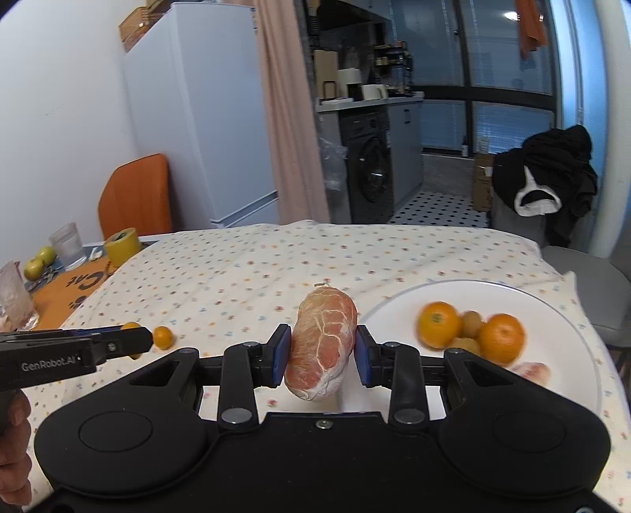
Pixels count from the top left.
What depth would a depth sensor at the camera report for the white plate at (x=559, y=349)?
18.3 centimetres
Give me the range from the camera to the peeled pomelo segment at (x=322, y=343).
13.0 centimetres
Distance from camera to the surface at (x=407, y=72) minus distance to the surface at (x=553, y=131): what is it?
141.0 centimetres
